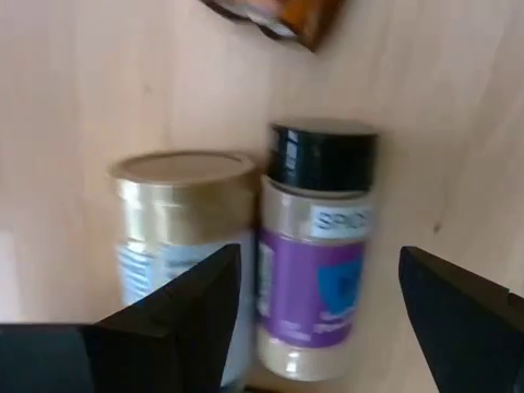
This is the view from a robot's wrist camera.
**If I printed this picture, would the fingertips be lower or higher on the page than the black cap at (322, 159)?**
Lower.

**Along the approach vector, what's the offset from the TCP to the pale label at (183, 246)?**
0.8 in.

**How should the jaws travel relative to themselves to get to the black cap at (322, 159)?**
0.2 in right / 1.0 in up / 1.1 in forward.

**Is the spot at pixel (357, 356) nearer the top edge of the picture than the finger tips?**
No.

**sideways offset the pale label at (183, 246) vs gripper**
1.8 in left.

